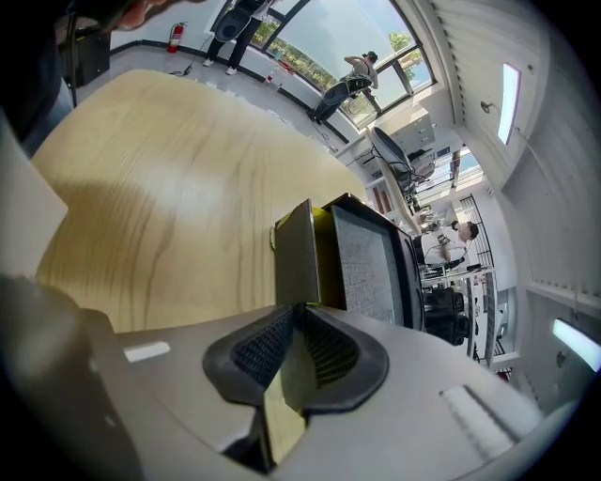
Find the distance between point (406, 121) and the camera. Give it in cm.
Roughly 486.4 cm.
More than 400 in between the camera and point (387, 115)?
no
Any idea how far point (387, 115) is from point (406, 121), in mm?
They're about 1288 mm apart.
